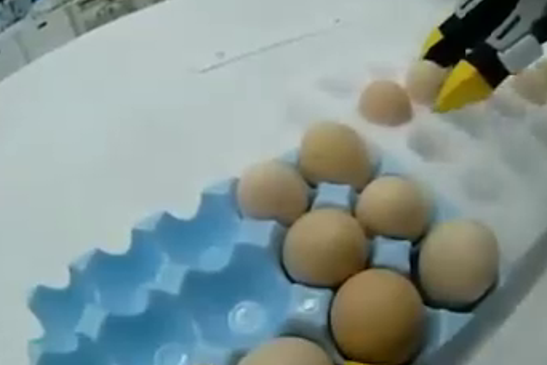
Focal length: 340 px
Q: What is the depth value of the brown egg at <327, 242>? Reply in plain English.
A: Seen from the camera, the brown egg at <327, 242> lies at a depth of 5.7 inches.
Q: Can you estimate how wide the brown egg at <327, 242> actually is? Reply in plain English.
A: To fit around the brown egg at <327, 242>, the fingers should spread 1.5 inches.
Q: Depth reading at the blue egg tray? Reply in plain English.
A: The blue egg tray appears at a camera distance of 6.3 inches.
